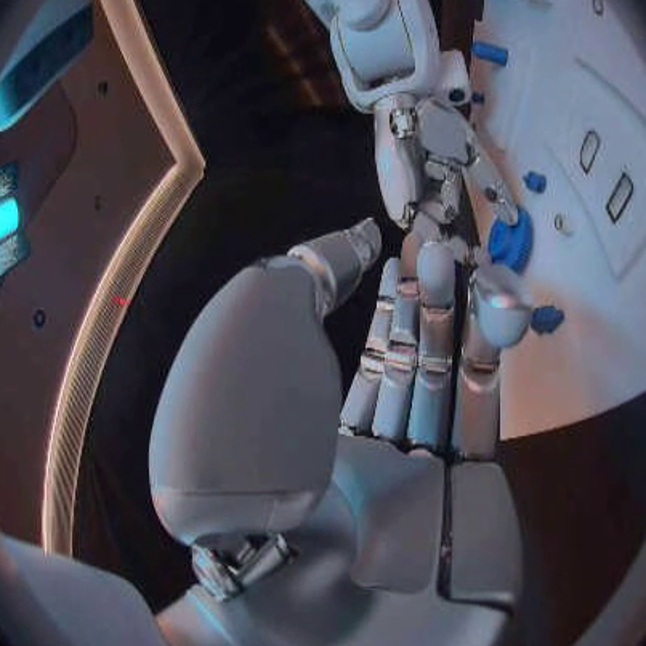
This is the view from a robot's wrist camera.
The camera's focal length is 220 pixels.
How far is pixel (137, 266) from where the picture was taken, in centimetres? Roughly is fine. 124 centimetres.
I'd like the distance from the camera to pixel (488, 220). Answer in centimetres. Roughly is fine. 25 centimetres.
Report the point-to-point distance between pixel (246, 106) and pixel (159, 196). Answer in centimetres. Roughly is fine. 86 centimetres.
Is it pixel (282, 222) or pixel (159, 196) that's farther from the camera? Pixel (159, 196).
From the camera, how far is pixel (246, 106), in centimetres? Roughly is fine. 119 centimetres.
